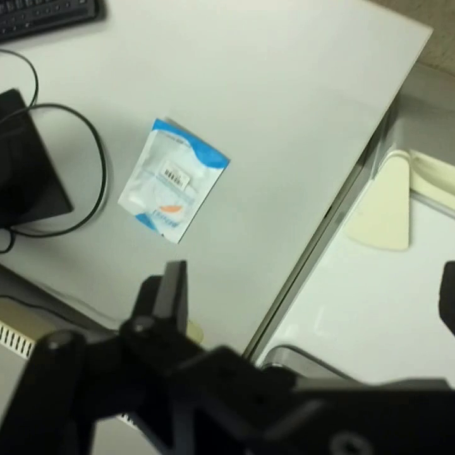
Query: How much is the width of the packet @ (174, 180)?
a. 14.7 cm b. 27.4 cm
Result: a. 14.7 cm
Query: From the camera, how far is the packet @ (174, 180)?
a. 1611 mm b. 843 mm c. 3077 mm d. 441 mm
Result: b. 843 mm
